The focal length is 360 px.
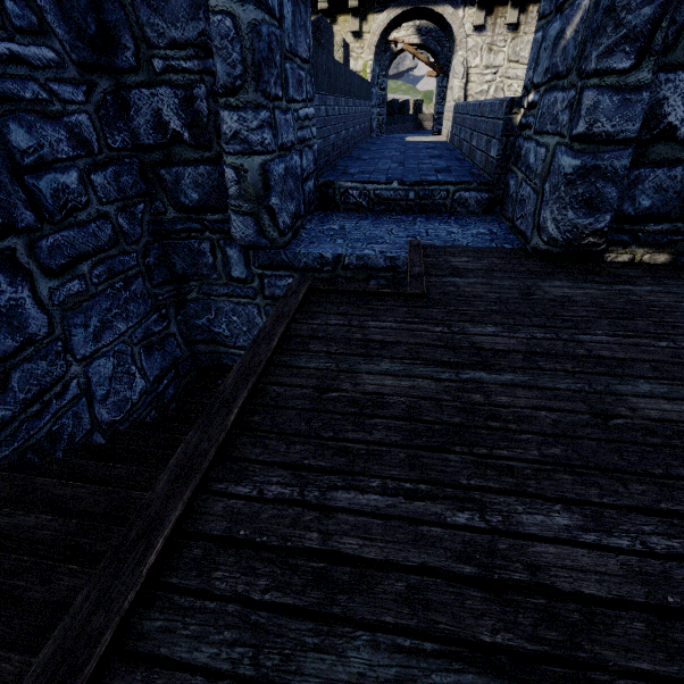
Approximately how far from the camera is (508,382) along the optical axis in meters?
2.18

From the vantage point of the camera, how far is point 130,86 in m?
3.59

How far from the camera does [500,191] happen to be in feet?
17.6

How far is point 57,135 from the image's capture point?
3099mm

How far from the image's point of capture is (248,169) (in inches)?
144

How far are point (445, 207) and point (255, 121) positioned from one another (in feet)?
10.6

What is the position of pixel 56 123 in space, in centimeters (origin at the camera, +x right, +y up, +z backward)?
(-243, 186, -308)

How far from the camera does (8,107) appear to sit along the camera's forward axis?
8.86 feet

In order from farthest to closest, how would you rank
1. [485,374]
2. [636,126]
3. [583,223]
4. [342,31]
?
[342,31], [583,223], [636,126], [485,374]

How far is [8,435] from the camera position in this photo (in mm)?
2868

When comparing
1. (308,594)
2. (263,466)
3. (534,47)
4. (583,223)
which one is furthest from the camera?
(534,47)

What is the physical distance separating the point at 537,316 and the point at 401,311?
1055 millimetres

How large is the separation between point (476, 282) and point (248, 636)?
3.16 meters

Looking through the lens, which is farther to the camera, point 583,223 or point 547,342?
point 583,223

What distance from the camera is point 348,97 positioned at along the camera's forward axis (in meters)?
8.22

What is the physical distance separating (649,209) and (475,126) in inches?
172

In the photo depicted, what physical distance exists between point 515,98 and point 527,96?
0.25m

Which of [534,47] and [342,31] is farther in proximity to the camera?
[342,31]

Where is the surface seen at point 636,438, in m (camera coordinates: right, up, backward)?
(1.46, -0.47, -1.81)

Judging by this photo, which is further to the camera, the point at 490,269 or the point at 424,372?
the point at 490,269

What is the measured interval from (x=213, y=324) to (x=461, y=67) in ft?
42.5

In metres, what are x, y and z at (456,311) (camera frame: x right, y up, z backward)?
(0.92, 0.24, -2.94)

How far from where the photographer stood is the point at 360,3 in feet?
39.4
